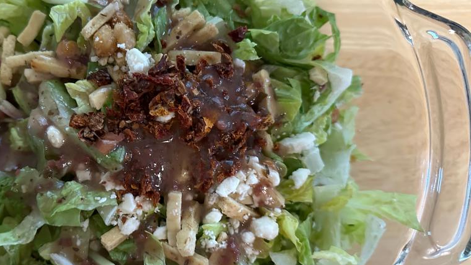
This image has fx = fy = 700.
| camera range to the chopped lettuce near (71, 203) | 29 centimeters |
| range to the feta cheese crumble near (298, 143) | 32 centimeters |
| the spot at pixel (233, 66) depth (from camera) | 32 centimeters |
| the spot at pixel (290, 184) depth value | 32 centimeters |
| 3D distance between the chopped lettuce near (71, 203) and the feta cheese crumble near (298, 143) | 11 centimeters |
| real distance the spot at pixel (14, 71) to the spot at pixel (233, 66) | 10 centimeters |
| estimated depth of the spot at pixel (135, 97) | 29 centimeters |
